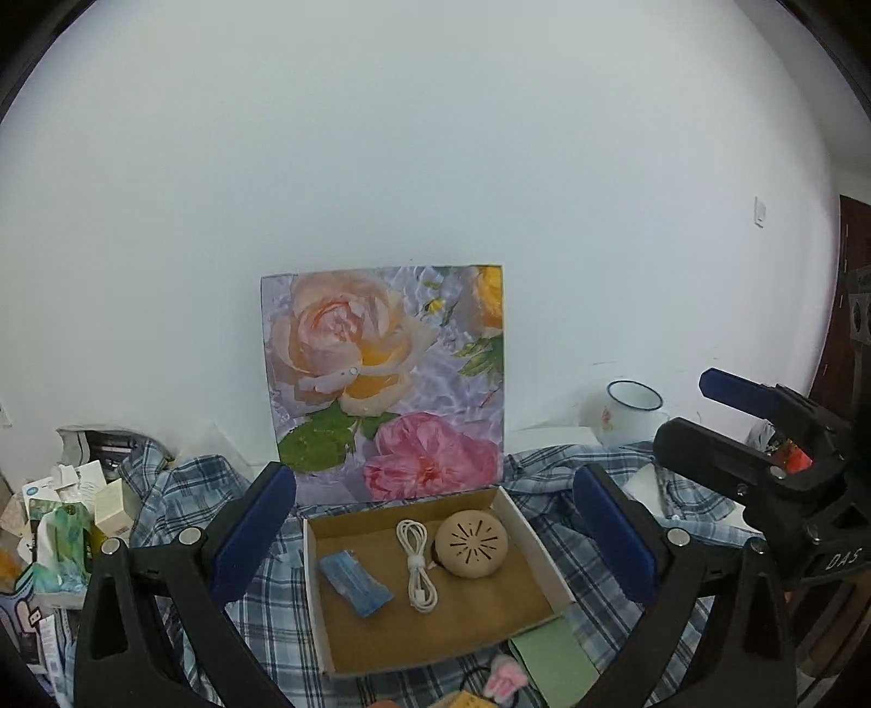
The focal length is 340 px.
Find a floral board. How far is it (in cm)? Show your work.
Position in the image: (385, 370)
Opposite edges: (269, 392), (503, 376)
Span in pixels = √((503 − 269)² + (392 − 376)²) = 235 px
Real span ≈ 29.4 cm
Distance from the camera = focal length × real span / span in pixels = 340 × 29.4 / 235 = 42.5 cm
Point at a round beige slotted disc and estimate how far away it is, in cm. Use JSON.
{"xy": [470, 539], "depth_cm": 33.4}
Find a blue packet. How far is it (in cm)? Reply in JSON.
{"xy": [343, 571], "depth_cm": 27.9}
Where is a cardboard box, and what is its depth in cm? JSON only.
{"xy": [479, 613], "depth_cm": 27.2}
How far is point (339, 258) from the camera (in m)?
0.39
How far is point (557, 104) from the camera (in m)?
0.37
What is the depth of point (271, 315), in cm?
36.1
